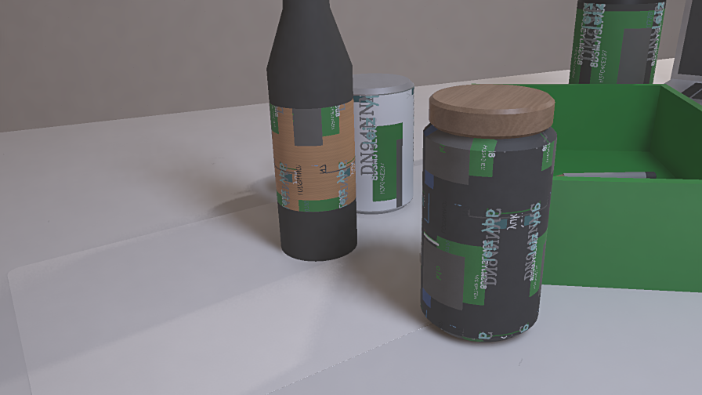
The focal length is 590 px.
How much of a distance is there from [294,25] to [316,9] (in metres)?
0.018

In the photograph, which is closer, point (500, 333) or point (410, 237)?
point (500, 333)

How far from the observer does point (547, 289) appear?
0.394 metres

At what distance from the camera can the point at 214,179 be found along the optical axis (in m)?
0.610

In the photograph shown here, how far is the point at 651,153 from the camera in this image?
25.06 inches

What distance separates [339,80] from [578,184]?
168 mm

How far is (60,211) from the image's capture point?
0.544m

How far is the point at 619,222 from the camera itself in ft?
1.230

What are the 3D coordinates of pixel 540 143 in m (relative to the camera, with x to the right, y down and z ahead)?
(0.095, -0.027, 0.299)

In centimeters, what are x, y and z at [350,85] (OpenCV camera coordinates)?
(0.0, -7.7, 41.0)

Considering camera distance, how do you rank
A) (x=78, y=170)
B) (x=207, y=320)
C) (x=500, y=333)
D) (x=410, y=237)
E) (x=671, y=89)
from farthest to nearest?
1. (x=78, y=170)
2. (x=671, y=89)
3. (x=410, y=237)
4. (x=207, y=320)
5. (x=500, y=333)

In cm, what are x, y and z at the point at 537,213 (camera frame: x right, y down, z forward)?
(9.9, 0.8, 31.4)

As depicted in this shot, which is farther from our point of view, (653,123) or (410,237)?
(653,123)

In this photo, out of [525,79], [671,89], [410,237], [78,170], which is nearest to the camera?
[410,237]

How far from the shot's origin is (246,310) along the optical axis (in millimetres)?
380

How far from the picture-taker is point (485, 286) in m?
0.322

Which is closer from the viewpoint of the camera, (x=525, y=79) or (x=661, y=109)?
(x=661, y=109)

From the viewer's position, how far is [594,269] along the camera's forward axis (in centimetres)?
39.0

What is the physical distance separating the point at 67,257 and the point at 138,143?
0.308 metres

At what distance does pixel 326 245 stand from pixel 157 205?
7.87 inches

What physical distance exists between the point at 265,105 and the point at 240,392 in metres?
0.655

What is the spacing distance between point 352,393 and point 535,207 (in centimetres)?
13.6

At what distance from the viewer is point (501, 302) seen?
32.6cm
